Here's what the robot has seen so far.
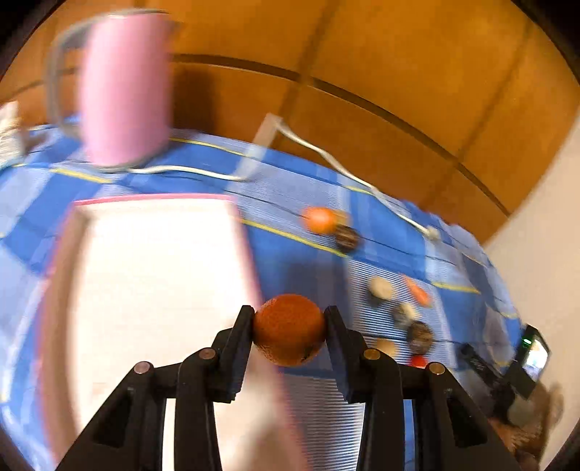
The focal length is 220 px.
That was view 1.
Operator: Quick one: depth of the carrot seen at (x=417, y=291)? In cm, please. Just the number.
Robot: 28.4
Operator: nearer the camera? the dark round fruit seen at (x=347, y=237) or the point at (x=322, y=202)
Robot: dark round fruit seen at (x=347, y=237)
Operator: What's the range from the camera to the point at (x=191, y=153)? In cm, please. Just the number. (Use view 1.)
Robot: 30.9
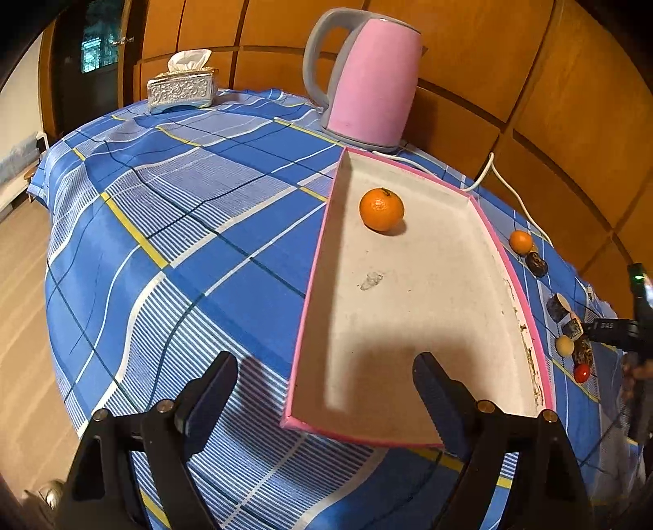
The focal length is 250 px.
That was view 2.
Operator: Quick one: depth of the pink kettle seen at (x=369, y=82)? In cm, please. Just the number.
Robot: 27.9
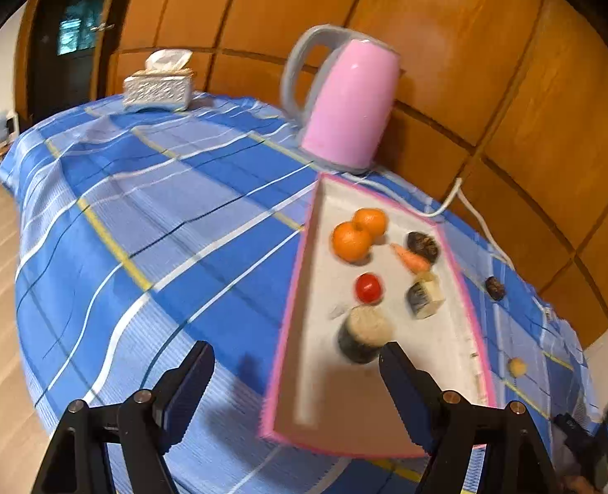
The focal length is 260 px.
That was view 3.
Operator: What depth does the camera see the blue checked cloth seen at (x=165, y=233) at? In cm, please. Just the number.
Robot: 20.4
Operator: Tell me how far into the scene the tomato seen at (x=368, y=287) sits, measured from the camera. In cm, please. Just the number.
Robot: 20.2
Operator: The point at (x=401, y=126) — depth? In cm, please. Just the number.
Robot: 49.6
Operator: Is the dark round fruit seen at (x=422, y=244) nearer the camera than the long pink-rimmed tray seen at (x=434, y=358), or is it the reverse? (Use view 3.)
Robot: long pink-rimmed tray
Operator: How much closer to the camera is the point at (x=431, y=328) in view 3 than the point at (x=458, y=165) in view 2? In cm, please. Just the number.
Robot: 23.2
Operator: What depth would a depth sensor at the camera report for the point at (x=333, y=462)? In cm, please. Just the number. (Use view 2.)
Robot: 10.9
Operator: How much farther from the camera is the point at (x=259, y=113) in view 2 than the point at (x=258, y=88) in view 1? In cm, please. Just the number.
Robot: 8.8
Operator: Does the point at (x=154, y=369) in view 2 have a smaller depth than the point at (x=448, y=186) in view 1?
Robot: Yes
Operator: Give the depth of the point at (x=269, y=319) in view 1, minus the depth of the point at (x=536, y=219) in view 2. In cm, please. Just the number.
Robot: -31.5
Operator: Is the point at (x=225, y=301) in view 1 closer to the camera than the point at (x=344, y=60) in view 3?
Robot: Yes
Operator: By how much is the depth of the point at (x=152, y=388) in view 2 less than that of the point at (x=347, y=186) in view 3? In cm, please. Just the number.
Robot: 20.7
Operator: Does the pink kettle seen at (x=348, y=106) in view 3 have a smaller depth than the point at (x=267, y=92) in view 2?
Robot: Yes
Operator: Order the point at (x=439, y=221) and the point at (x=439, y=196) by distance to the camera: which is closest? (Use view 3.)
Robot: point at (x=439, y=221)
